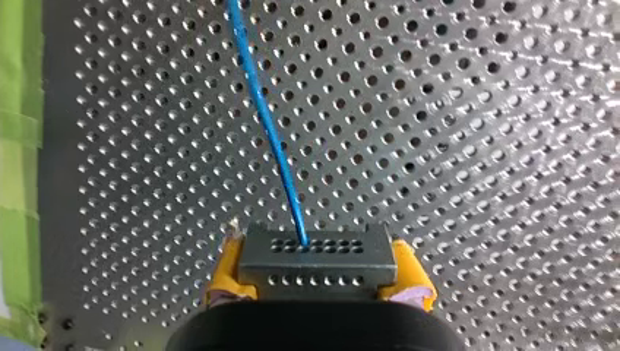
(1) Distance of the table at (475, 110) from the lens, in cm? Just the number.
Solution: 30.6
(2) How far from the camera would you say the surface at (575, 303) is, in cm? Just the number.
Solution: 33.3
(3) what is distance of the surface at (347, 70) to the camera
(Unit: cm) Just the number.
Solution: 31.3
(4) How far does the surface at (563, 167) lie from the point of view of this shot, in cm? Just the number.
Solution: 30.7
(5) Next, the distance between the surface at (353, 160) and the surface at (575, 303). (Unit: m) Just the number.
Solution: 0.199
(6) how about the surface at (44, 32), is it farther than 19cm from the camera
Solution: Yes
